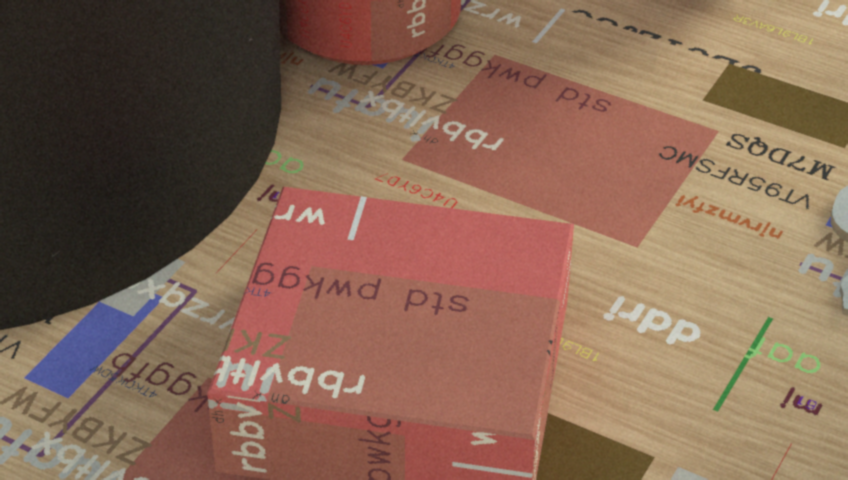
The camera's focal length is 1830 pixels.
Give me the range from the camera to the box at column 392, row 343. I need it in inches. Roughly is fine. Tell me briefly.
The camera is 17 inches from the box at column 392, row 343.
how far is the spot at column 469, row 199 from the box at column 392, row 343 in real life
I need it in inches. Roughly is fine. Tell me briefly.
That's roughly 4 inches.
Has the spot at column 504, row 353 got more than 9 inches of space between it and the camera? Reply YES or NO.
YES
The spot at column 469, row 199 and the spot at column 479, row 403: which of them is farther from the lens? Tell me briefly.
I think the spot at column 469, row 199.
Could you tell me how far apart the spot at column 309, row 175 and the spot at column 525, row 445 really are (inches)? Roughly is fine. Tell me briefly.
Straight line: 6 inches.
